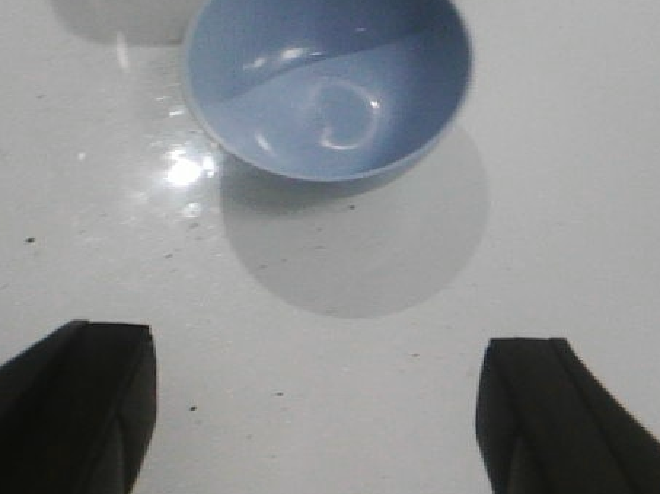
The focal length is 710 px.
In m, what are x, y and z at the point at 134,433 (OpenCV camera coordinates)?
(-0.028, 0.026, 0.103)

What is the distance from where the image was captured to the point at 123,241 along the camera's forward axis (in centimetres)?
34.8

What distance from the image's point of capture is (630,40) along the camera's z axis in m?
0.401

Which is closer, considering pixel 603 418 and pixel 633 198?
pixel 603 418

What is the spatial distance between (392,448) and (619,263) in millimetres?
141

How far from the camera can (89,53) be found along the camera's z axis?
0.394 metres

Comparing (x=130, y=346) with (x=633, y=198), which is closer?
(x=130, y=346)

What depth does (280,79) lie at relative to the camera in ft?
1.230

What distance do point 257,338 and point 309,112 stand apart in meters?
0.122

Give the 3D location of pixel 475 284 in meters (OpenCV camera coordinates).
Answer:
(0.069, 0.018, 0.342)

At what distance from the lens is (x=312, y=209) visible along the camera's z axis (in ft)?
1.172

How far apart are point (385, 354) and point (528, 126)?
5.80 inches

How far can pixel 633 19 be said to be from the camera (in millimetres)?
407

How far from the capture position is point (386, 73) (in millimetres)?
375

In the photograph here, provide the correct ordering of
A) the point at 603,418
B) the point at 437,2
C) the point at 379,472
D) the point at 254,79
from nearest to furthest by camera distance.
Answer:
1. the point at 603,418
2. the point at 379,472
3. the point at 437,2
4. the point at 254,79

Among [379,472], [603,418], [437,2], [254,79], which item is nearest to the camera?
[603,418]

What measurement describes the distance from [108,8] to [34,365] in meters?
0.358

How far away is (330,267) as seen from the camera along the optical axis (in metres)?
0.345

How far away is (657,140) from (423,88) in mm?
128

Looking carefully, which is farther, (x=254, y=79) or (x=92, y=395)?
(x=254, y=79)

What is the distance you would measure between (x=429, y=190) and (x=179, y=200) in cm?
12.6

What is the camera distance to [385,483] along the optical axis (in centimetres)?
30.7

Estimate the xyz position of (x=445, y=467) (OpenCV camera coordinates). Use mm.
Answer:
(49, 93, 310)
